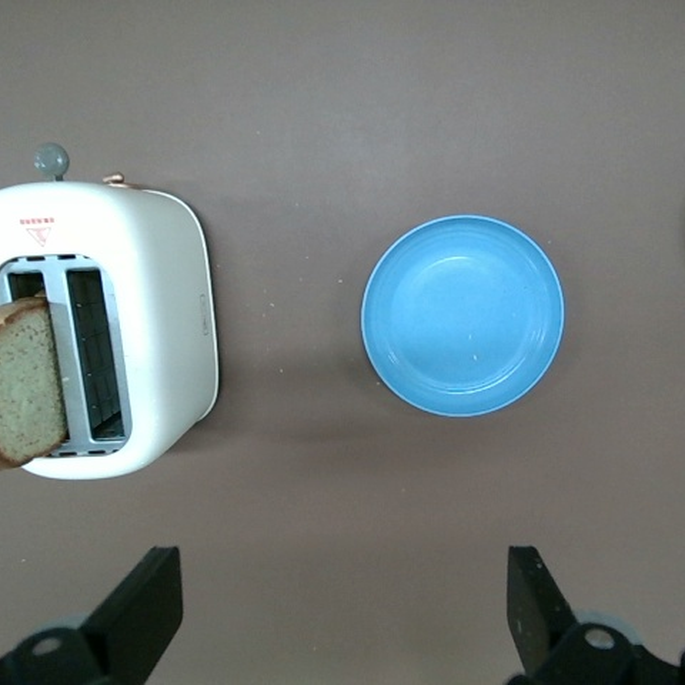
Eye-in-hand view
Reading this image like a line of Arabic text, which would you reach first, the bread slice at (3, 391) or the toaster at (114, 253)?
The toaster.
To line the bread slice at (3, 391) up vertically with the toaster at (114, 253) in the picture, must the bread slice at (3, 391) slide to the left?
No.
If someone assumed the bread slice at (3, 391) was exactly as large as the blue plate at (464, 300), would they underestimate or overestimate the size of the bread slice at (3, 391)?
Overestimate.
